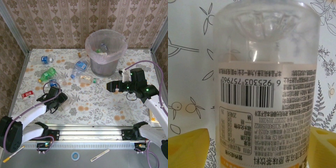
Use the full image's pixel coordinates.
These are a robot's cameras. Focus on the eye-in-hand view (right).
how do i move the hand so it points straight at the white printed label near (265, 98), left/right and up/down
That's 0.2 in to the right and 1.6 in up.
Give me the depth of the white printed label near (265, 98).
Around 2.3 in.
